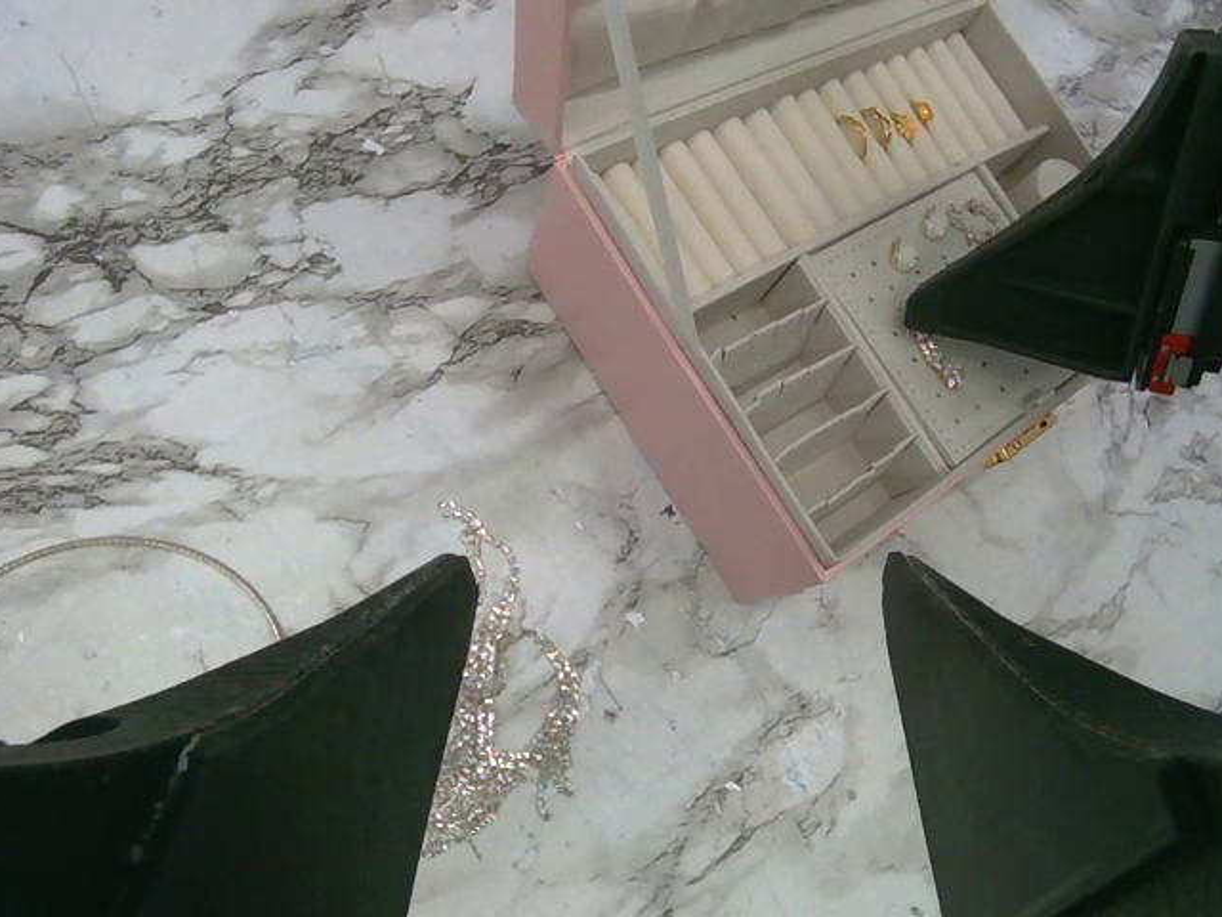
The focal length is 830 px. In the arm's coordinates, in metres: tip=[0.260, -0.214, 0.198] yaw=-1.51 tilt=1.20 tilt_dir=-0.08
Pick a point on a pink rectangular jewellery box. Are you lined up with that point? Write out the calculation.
Pink rectangular jewellery box: at (835, 134)
Spot straight below the gripper: (527, 657)
Gap right in the picture: about 0.102 m
Gap up in the picture: about 0.207 m
Picture right, in the arm's axes = (cos(yaw), sin(yaw)) = (cos(-1.51), sin(-1.51)) = (0.061, -0.998)
Picture up, in the arm's axes = (-sin(yaw), cos(yaw)) = (0.998, 0.061)
Move = gap right * picture right + gap up * picture up = 0.102 * (0.061, -0.998) + 0.207 * (0.998, 0.061) = (0.213, -0.089) m
New position = tip + move = (0.260, -0.214) + (0.213, -0.089) = (0.473, -0.303) m
Length of the move = sqrt(0.213^2 + (-0.089)^2) = 0.231 m
Lined up (within 0.02 m)? 0.231 >= 0.02, so no
